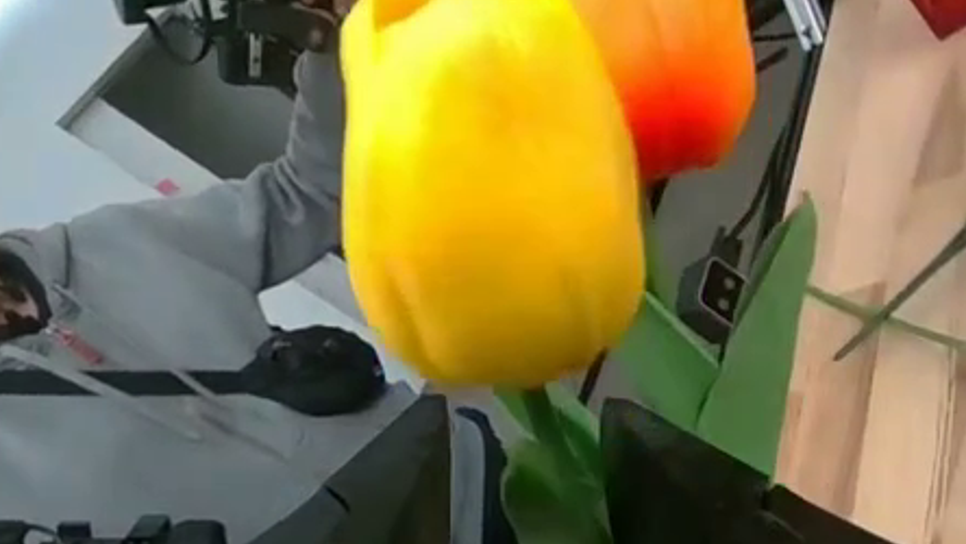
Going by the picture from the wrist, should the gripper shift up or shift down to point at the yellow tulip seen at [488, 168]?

Up.

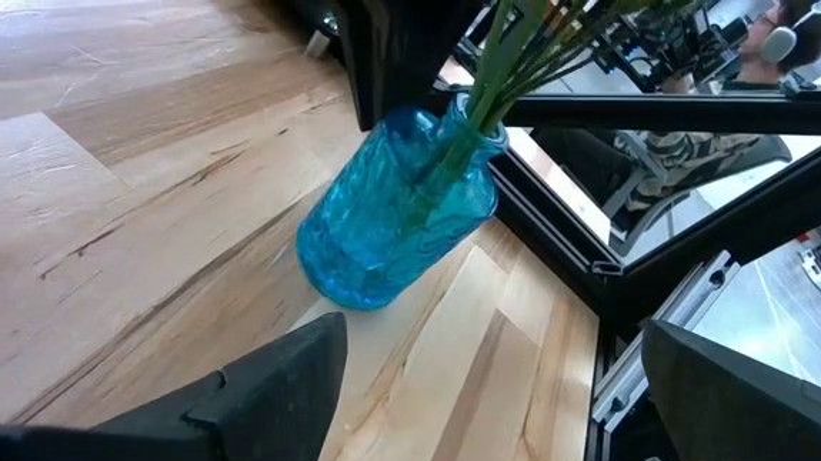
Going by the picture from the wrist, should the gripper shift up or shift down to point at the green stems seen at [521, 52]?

Up.

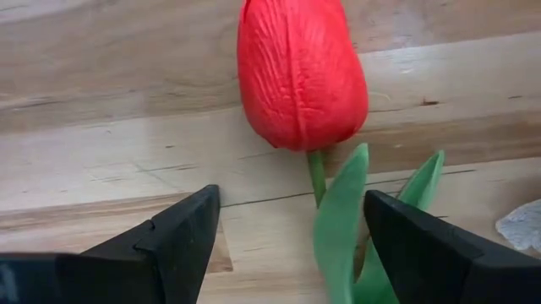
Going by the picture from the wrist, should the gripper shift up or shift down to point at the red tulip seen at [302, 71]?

Up.

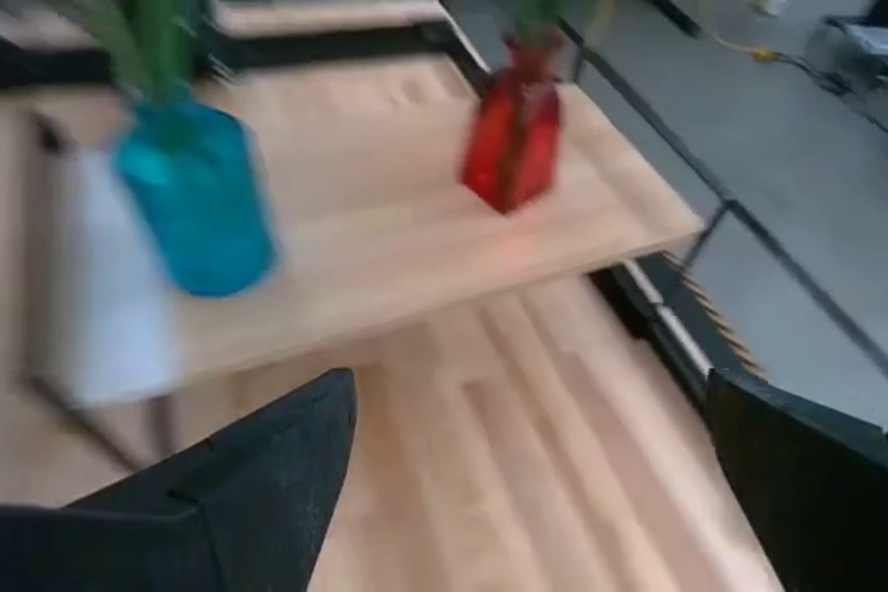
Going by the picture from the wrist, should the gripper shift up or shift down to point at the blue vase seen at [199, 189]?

Up.

